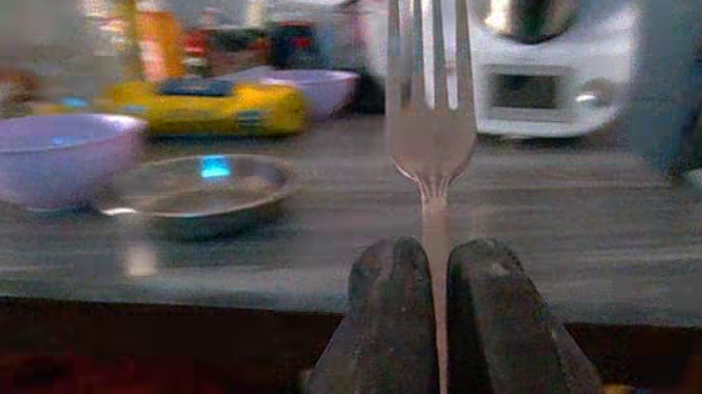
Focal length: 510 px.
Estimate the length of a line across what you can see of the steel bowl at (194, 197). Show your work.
Real size ≈ 15.0 cm
Edge pixels: (97, 206), (295, 188)
Size in the image = sqrt((295 - 97)^2 + (206 - 188)^2) = 199 px
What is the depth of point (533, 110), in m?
0.644
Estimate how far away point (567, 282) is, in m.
0.331
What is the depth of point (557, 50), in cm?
66.5
